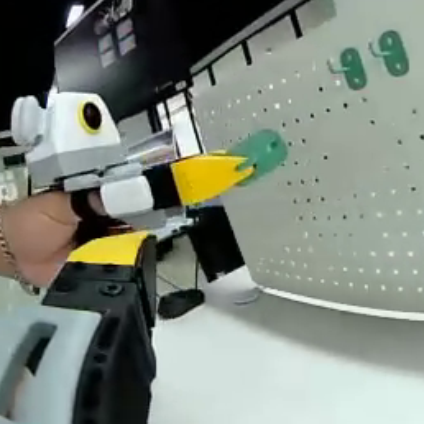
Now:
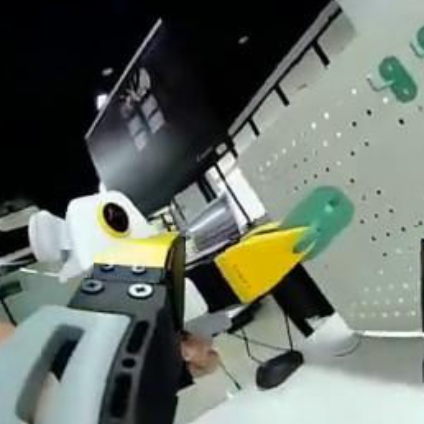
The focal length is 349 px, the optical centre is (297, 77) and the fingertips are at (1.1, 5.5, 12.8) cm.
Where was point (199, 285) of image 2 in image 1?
[152, 183]
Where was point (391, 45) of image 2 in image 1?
[356, 38]
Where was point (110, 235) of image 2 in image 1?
[85, 131]
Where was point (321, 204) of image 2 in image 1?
[264, 144]
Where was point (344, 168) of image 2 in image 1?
[286, 132]
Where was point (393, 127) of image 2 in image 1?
[338, 108]
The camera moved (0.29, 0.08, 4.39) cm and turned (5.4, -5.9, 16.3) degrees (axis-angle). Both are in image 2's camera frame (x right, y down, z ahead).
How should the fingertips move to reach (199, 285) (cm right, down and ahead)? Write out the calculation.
Match in image 1: (152, 183)
Lens distortion: too large to triangulate
Estimated depth: about 13.9 cm
Right of the camera: about -4.6 cm
Down from the camera: about 9.8 cm
Offset = (right, down, depth) - fingertips = (-4.6, 9.8, 13.9) - (1.1, 5.5, 12.8) = (-5.7, 4.3, 1.1) cm
Between the fingers? no
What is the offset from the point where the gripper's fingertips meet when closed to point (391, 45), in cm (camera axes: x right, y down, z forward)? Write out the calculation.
Match in image 1: (356, 38)
Lens distortion: small
Corrected for the turn = (356, 38) rotated by (-5.4, 5.9, -16.3) degrees = (384, 50)
Parallax in x = 384 - 391 = -7 px, too small to triangulate
Estimated depth: about 30.4 cm
Right of the camera: about 8.5 cm
Down from the camera: about -2.9 cm
Offset = (right, down, depth) - fingertips = (8.5, -2.9, 30.4) - (1.1, 5.5, 12.8) = (7.4, -8.4, 17.6) cm
Between the fingers? no
